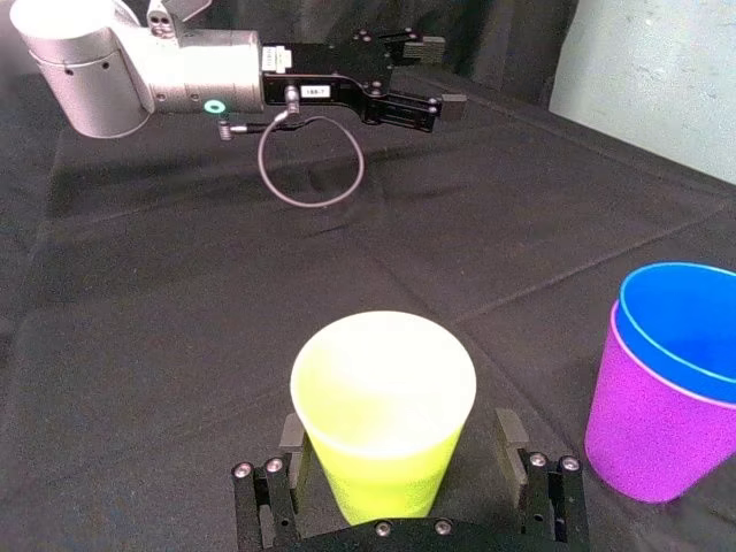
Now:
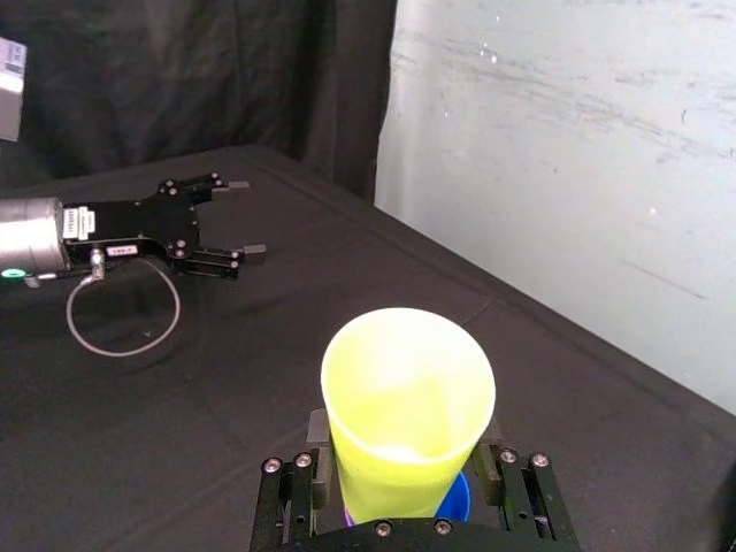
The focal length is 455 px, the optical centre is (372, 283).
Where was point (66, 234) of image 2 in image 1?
[265, 66]
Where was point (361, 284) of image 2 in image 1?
[553, 180]
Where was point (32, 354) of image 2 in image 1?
[218, 214]
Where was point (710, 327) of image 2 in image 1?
out of view
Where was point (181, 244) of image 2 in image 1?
[376, 84]
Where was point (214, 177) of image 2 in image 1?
[408, 31]
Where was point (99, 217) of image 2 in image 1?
[295, 56]
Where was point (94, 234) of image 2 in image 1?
[291, 69]
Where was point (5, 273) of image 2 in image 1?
[207, 105]
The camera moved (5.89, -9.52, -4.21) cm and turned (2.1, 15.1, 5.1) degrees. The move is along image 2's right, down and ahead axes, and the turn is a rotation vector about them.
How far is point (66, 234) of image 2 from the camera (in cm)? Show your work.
Same point in image 1: (265, 66)
Lens distortion: small
Corrected for the turn = (265, 66) rotated by (-2.1, -15.1, -5.1) degrees = (109, 80)
Disparity in y = 80 − 234 = -154 px
Pixels from centre = 80 − 283 = -203 px
Depth = (focal length × move down − pixels from centre × move ahead) / disparity = (455 × (-9.52) − (-203) × (-4.21)) / (-154) = (-4331.6 − 854.63) / (-154) = -5186.23 / (-154) = 33.7 cm
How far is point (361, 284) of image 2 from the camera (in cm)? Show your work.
Same point in image 1: (553, 180)
Lens distortion: small
Corrected for the turn = (553, 180) rotated by (-2.1, -15.1, -5.1) degrees = (416, 194)
Disparity in y = 194 − 284 = -90 px
Pixels from centre = 194 − 283 = -89 px
Depth = (focal length × move down − pixels from centre × move ahead) / disparity = (455 × (-9.52) − (-89) × (-4.21)) / (-90) = (-4331.6 − 374.69) / (-90) = -4706.29 / (-90) = 52.3 cm
